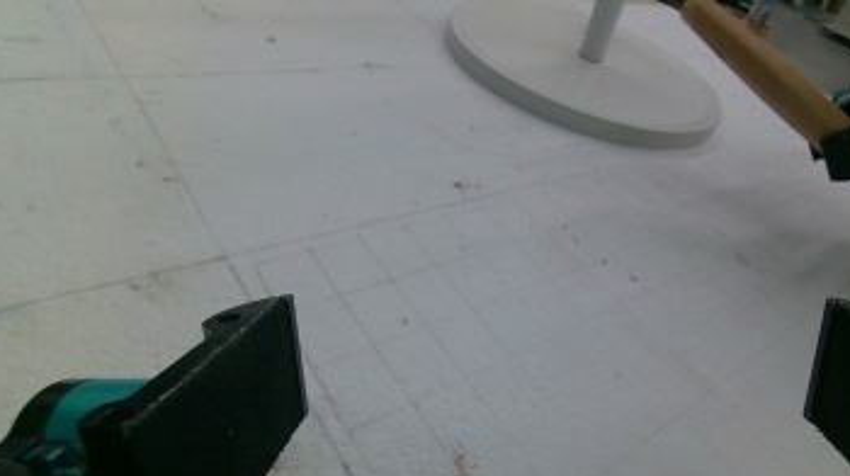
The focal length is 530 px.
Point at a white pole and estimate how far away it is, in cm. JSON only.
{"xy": [593, 44], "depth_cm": 37.3}
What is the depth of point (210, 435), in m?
0.066
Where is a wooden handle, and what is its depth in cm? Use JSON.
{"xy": [758, 64], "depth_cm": 25.2}
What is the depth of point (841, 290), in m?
0.270
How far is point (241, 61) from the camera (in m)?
0.270
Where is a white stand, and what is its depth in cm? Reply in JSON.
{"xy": [630, 98], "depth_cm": 34.9}
